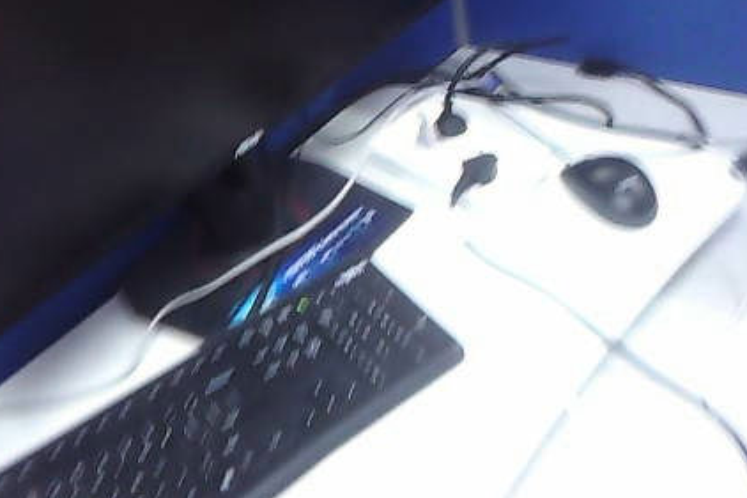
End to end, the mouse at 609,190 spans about 0.085 metres.
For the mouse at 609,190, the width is 0.057 metres.
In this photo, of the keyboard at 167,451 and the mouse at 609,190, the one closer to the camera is the keyboard.
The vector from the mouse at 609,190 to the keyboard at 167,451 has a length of 0.440 metres.
